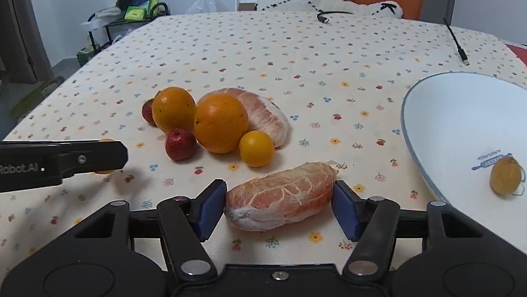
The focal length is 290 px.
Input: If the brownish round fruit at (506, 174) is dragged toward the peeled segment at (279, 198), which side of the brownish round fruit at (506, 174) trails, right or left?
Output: right
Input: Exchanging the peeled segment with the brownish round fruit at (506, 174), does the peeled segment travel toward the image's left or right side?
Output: right
